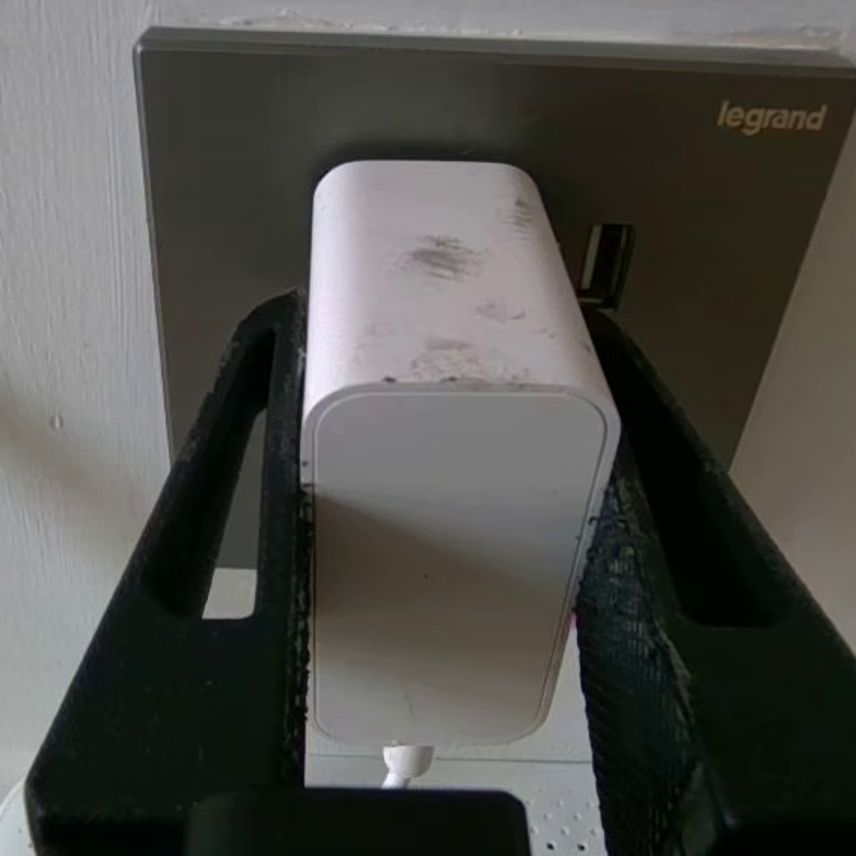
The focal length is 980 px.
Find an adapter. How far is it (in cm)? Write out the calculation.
Pixel: (454, 416)
Endpoints: (301, 450), (613, 463)
Span in pixels = sqrt((613 - 301)^2 + (463 - 450)^2) = 312 px
Actual span: about 3.0 cm
Distance from the camera = focal length * actual span / span in pixels = 980 * 3.0 / 312 = 9.4 cm
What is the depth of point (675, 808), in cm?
7.3
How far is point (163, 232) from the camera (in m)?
0.13
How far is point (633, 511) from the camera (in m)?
0.09
